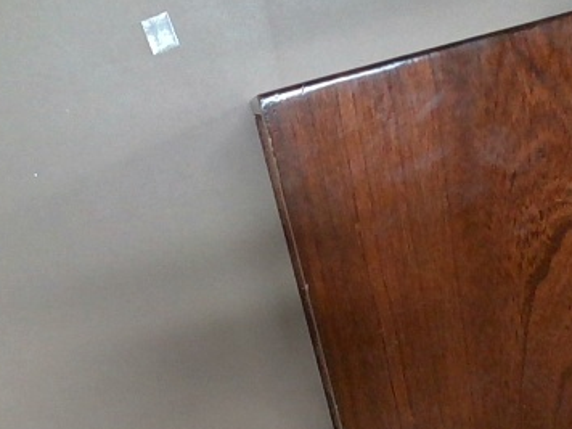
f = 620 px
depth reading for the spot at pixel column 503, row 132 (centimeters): 35.5
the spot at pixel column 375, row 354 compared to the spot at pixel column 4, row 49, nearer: spot at pixel column 375, row 354
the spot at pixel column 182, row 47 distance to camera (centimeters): 52.7
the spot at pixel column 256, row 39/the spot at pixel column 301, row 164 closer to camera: spot at pixel column 301, row 164
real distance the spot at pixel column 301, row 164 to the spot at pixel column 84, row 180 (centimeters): 26.4
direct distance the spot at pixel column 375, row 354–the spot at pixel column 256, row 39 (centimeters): 29.2
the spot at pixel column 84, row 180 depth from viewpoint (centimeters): 53.6
